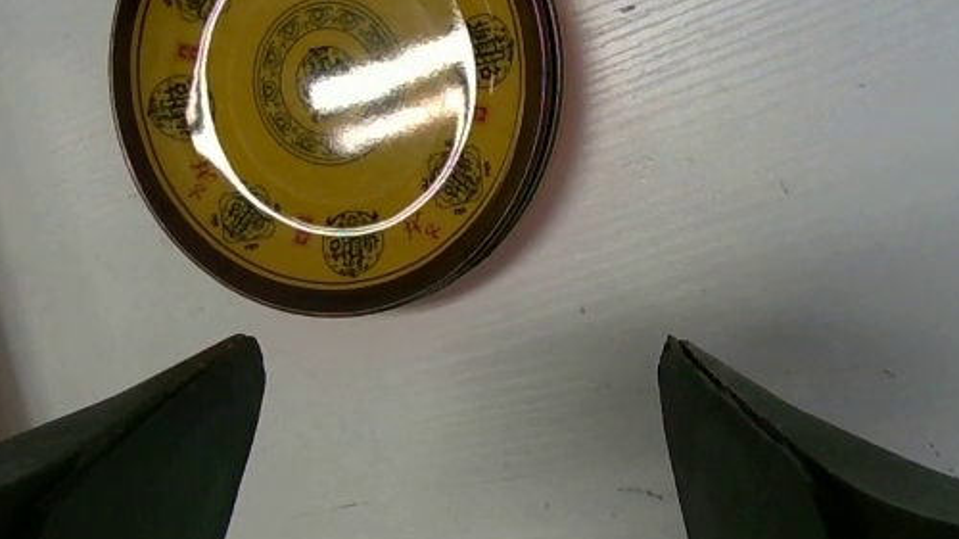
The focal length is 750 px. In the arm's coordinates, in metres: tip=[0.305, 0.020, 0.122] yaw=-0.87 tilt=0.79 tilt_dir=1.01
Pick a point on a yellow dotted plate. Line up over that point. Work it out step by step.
Yellow dotted plate: pixel (340, 73)
Going straight down, the gripper lands at: (569, 276)
Error right in the image ≈ -0.075 m
Error up in the image ≈ 0.067 m
Image right, in the arm's axes = (cos(yaw), sin(yaw)) = (cos(-0.87), sin(-0.87)) = (0.645, -0.764)
Image up, in the arm's axes = (-sin(yaw), cos(yaw)) = (0.764, 0.645)
Move = error right × image right + error up × image up = -0.075 × (0.645, -0.764) + 0.067 × (0.764, 0.645) = (0.003, 0.101) m
Goal = tip + move = (0.305, 0.020) + (0.003, 0.101) = (0.308, 0.121) m
Distance to move = √(0.003² + 0.101²) = 0.101 m
Already lined up (within 0.02 m)? 0.101 ≥ 0.02, so no
